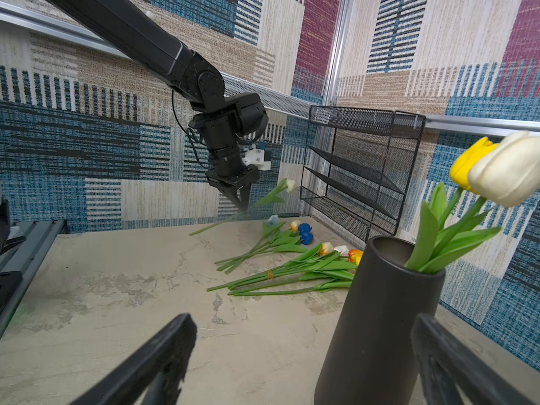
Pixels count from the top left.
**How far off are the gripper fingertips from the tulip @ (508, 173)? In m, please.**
0.149 meters

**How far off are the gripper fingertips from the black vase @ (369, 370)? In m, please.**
0.164 meters

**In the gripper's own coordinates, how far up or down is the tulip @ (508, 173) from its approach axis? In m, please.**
up by 0.038 meters

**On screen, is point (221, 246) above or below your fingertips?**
above

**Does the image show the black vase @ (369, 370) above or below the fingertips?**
below

